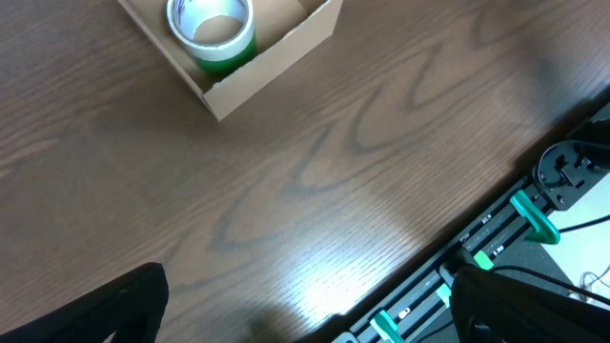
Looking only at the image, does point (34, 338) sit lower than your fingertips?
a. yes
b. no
a

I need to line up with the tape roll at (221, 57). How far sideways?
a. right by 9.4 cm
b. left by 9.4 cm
b

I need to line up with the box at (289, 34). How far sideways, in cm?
Left by 1.8 cm.

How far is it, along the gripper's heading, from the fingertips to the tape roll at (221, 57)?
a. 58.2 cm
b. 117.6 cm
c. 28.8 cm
c

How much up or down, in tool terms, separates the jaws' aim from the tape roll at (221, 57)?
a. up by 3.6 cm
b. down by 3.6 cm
a

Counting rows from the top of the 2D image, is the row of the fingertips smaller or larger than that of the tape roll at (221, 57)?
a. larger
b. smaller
a

